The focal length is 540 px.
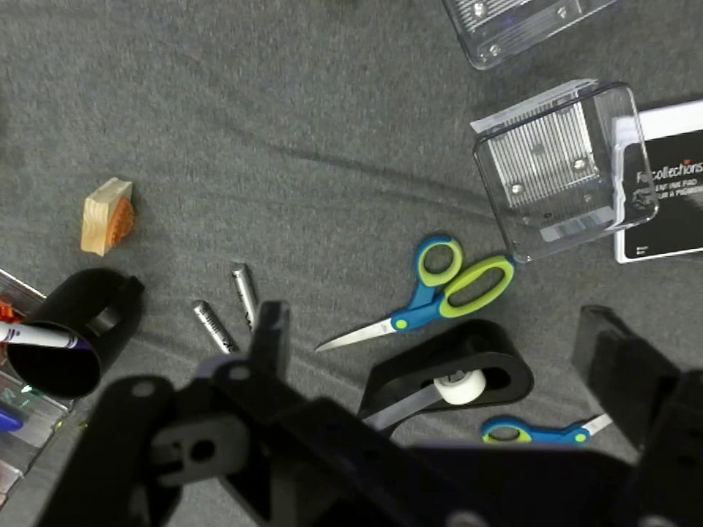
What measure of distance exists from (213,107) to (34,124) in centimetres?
16.0

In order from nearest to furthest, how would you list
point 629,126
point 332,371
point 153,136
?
point 629,126 < point 153,136 < point 332,371

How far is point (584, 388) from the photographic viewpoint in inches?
21.52

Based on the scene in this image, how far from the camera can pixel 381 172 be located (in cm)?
45.1

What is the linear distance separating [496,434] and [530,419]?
0.039m

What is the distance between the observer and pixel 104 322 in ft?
1.485

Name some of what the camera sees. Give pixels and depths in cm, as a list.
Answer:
- marker [31, 336]: 41.5 cm

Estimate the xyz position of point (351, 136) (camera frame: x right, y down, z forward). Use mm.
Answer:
(0, -103, 438)

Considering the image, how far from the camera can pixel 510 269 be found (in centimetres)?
47.6

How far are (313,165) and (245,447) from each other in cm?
35.8

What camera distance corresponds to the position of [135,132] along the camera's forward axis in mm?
449

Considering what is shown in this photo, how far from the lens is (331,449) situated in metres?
0.085

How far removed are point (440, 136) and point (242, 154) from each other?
0.164 metres

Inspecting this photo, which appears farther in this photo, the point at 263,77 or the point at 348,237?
the point at 348,237

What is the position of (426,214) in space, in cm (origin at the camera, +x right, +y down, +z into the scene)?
(6.5, -4.3, 46.6)

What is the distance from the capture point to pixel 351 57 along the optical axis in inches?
16.13

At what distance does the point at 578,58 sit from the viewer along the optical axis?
1.321 feet

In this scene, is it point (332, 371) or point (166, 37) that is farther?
point (332, 371)
